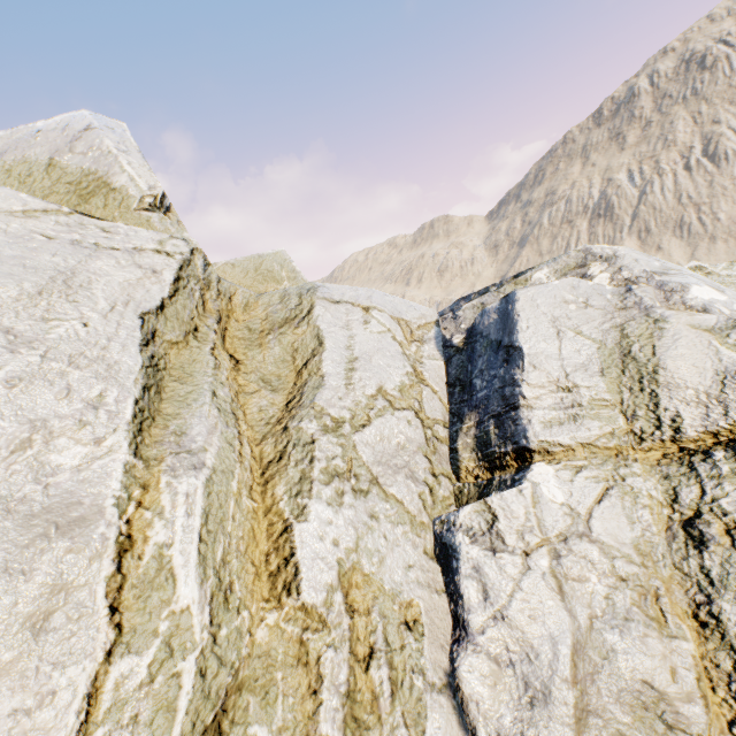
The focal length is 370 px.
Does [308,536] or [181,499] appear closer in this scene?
[181,499]

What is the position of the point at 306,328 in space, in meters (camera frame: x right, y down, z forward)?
(-1.13, -0.73, 6.77)

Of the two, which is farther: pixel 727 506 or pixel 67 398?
pixel 727 506

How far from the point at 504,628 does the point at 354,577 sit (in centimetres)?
164

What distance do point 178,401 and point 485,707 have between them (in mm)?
4632

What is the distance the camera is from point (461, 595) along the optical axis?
4.23m

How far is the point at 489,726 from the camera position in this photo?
3482 millimetres

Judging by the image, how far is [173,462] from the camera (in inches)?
150

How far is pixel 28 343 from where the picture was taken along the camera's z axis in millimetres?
3738

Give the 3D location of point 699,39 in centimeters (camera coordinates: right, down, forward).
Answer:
(5922, -5861, 6569)

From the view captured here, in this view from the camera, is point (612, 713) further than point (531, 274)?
No

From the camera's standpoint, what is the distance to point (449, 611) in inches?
172

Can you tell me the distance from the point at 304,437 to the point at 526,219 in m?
87.1

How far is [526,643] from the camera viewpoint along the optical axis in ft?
12.1

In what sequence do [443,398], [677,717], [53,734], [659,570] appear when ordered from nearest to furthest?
[53,734] → [677,717] → [659,570] → [443,398]

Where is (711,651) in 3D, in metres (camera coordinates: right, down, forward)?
(3.22, 2.66, 3.46)

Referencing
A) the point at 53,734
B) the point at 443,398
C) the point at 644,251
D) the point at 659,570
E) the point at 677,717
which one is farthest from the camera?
the point at 644,251

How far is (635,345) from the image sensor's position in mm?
5391

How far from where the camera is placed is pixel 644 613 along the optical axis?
12.2ft

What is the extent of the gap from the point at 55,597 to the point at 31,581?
0.66 ft

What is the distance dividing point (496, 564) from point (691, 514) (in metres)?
2.18

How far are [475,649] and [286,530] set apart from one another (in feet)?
7.71

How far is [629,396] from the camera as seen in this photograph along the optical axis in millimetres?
5035
